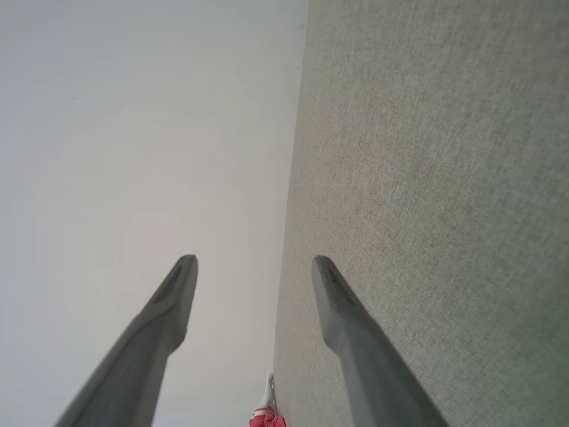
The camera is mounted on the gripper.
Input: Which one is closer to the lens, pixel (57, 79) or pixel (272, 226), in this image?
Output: pixel (57, 79)
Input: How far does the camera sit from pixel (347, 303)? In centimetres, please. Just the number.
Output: 8.6
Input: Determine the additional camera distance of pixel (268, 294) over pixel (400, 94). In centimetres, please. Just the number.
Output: 64.5
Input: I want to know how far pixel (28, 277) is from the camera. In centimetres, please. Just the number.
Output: 62.2
